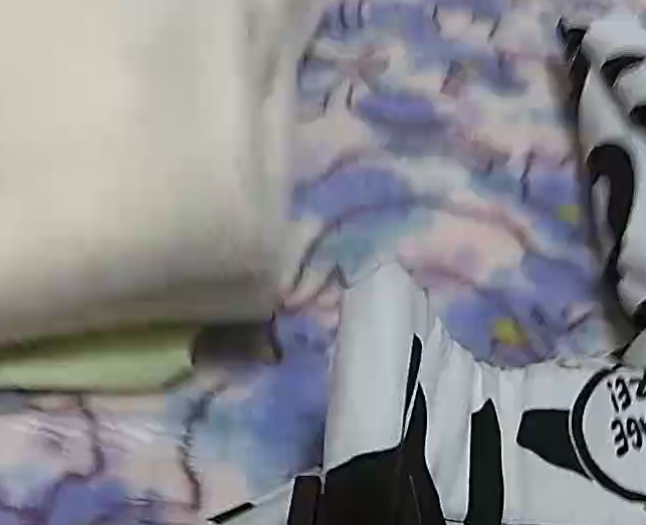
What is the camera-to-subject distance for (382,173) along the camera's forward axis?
0.887ft

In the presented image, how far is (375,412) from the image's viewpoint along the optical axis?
0.436ft

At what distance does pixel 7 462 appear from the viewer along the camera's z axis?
0.585 ft

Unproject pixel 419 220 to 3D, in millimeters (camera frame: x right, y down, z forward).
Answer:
(39, -18, 252)

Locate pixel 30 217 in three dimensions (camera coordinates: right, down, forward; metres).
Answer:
(-0.086, -0.015, 0.169)

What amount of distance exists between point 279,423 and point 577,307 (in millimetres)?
121

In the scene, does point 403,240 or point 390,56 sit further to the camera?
point 390,56

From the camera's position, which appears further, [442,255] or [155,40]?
[442,255]

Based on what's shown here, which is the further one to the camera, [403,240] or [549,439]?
[403,240]

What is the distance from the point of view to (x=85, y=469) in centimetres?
17.9

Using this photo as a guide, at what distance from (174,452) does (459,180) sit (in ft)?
0.545

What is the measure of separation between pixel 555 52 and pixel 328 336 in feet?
0.789

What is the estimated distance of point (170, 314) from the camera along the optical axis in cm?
18.3

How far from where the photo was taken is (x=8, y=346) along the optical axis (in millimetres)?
192

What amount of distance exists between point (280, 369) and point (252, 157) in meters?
0.077

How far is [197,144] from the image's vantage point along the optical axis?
0.525 ft

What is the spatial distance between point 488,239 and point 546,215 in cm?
3.3

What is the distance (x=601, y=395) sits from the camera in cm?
17.4

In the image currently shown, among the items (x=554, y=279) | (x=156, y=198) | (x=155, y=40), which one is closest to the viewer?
(x=156, y=198)

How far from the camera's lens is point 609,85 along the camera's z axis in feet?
0.840

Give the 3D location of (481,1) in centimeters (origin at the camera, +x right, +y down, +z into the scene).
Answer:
(10.2, -17.5, 37.5)

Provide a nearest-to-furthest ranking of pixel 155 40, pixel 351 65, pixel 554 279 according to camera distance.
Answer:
pixel 155 40 → pixel 554 279 → pixel 351 65

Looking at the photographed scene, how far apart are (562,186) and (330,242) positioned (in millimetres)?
111
